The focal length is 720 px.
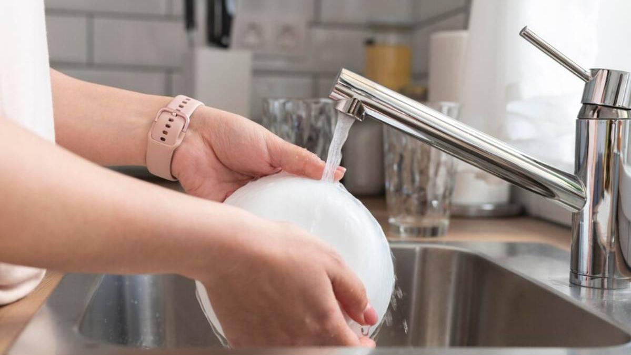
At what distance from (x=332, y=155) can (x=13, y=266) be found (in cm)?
27

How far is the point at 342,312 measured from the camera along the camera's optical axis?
1.67 ft

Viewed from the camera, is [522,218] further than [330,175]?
Yes

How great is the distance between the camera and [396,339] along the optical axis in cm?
82

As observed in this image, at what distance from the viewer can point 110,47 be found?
1783mm

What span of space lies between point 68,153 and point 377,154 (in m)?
1.02

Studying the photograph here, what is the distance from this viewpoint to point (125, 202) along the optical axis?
40cm

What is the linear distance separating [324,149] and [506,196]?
1.09 ft

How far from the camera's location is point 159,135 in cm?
73

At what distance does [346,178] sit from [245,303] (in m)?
0.98

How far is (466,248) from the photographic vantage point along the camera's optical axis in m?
0.86

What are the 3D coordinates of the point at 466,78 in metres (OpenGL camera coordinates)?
(0.21, 0.14, -1.00)

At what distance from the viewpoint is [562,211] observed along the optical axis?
3.51 feet

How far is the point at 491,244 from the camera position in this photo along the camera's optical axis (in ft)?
2.98

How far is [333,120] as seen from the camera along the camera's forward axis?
3.64 feet

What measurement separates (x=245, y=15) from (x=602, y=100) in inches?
50.9

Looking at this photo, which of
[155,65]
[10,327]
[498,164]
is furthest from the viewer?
[155,65]

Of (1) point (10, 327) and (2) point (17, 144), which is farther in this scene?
(1) point (10, 327)

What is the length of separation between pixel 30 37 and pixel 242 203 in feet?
0.73

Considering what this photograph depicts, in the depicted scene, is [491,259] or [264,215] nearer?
[264,215]

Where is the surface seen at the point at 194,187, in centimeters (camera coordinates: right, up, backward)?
(-13, -1, -75)

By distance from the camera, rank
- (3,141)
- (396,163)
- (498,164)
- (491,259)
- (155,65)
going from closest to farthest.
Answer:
(3,141) → (498,164) → (491,259) → (396,163) → (155,65)

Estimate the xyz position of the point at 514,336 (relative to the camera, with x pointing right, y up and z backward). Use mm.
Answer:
(204, -163, -742)
